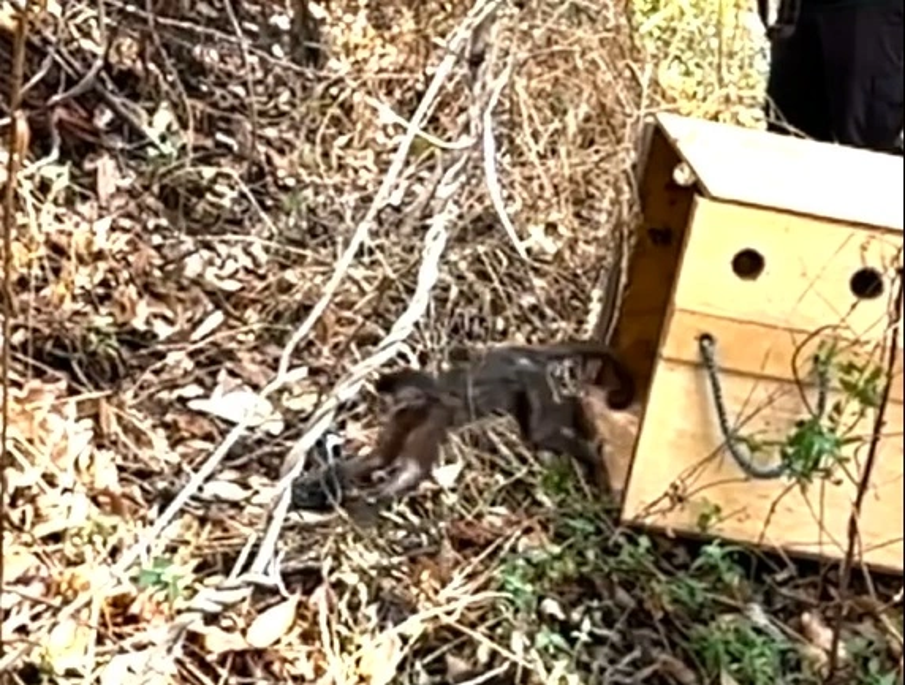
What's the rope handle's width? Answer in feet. About 0.7 ft across.
